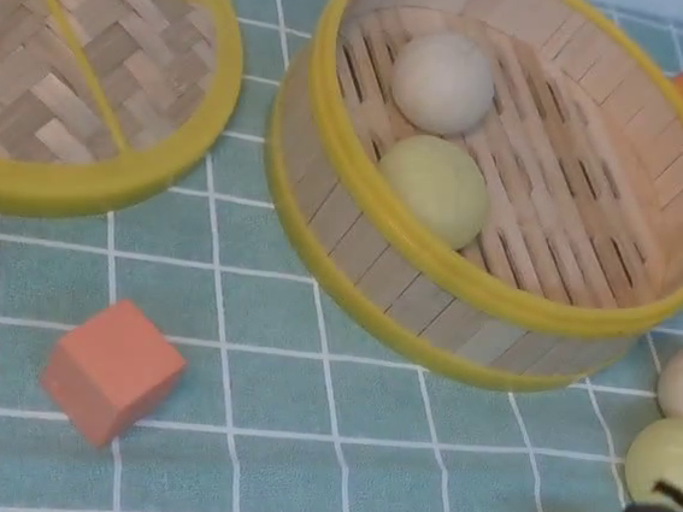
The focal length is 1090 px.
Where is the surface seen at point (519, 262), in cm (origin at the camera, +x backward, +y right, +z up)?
(-53.5, 8.6, -0.3)

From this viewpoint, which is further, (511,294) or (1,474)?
(511,294)

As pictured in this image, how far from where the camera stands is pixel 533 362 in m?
0.496

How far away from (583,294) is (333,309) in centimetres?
13.1

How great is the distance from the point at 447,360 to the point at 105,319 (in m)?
0.170

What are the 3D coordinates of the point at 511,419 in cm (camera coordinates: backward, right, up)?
(-51.2, 7.9, -7.7)

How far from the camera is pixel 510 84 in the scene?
1.990ft

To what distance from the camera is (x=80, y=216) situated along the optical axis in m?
0.457

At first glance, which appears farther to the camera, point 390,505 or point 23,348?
point 390,505

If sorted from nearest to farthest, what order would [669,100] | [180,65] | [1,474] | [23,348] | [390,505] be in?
1. [1,474]
2. [23,348]
3. [390,505]
4. [180,65]
5. [669,100]

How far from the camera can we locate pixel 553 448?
0.515 metres

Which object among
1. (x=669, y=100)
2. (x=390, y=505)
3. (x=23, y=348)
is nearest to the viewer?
(x=23, y=348)

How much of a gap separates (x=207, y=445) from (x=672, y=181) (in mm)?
303

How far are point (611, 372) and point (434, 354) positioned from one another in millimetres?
118

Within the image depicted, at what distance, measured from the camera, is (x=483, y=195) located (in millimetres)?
504

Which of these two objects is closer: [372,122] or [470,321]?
[470,321]

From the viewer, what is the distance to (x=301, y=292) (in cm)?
49.4

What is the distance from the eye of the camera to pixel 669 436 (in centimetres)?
50.8

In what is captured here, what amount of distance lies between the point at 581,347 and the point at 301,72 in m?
0.177

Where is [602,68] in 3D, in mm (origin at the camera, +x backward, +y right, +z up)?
(-612, 142, 102)

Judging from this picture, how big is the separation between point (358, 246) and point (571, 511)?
0.515ft

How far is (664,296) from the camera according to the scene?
54.8 centimetres

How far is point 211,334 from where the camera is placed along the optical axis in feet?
1.501
